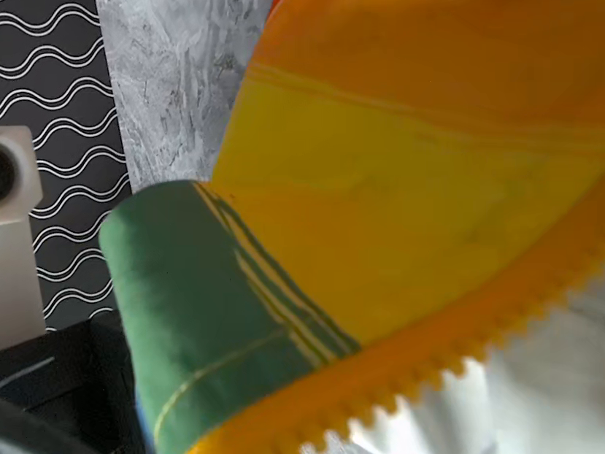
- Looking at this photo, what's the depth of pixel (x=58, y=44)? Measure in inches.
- Approx. 20.8 inches.
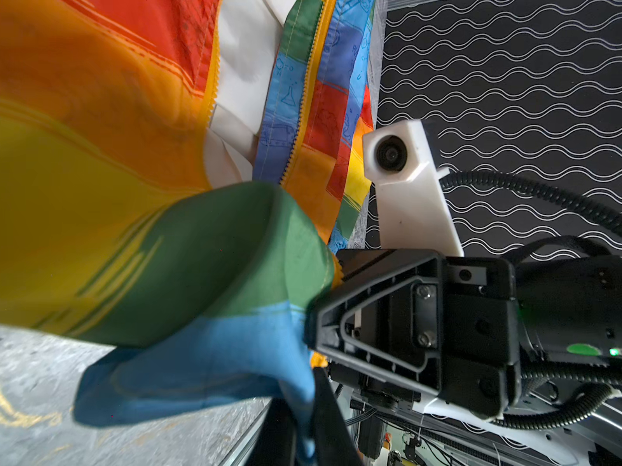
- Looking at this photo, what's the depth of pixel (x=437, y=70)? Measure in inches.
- Approx. 25.1 inches.
